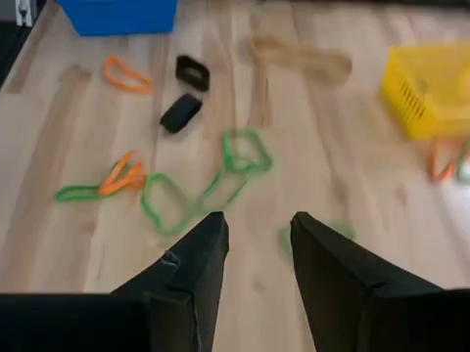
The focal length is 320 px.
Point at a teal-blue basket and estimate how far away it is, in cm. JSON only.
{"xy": [101, 18], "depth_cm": 40.7}
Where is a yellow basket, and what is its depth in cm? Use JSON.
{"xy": [460, 86], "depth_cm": 43.5}
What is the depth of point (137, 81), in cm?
39.4
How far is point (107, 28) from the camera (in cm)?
42.5
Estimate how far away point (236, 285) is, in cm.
27.1
